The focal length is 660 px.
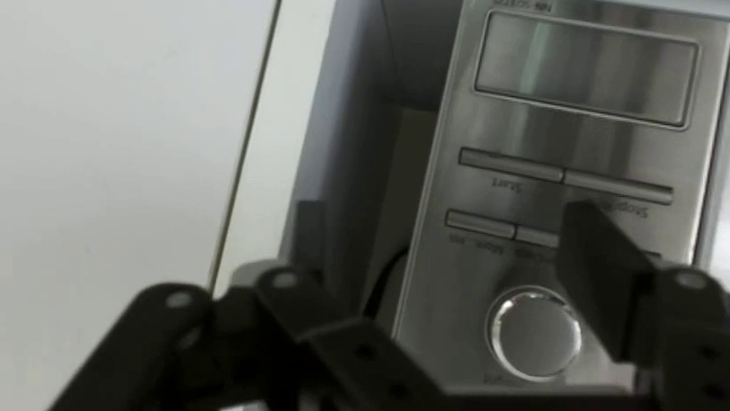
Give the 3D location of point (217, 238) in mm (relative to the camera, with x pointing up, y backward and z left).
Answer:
(-11, -224, 51)

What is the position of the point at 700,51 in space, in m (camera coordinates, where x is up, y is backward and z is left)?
(0.050, -0.220, -0.109)

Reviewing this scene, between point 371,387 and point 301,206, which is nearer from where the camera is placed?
point 371,387

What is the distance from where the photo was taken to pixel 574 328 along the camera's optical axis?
0.685ft

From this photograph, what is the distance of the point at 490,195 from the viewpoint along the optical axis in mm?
225

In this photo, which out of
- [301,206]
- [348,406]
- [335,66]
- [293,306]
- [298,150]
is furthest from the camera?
[335,66]

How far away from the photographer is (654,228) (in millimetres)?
220

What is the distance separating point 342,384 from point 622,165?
0.532ft

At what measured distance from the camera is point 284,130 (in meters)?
0.22

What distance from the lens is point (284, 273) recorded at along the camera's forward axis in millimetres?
123

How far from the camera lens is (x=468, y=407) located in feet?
0.29

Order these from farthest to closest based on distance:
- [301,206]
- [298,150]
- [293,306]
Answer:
[298,150], [301,206], [293,306]

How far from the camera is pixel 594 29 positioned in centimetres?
22.4

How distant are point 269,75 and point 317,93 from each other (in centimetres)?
1.8

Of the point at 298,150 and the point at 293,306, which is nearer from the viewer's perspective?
the point at 293,306

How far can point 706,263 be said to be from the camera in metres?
0.22

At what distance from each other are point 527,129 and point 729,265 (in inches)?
2.93

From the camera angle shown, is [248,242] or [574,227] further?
[248,242]

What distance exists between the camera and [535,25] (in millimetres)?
226

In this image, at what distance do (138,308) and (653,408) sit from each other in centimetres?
8.0

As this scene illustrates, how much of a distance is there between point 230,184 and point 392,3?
0.489 ft

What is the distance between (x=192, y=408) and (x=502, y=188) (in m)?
0.14

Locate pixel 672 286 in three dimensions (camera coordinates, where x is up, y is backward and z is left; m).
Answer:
(-0.015, -0.126, -0.056)
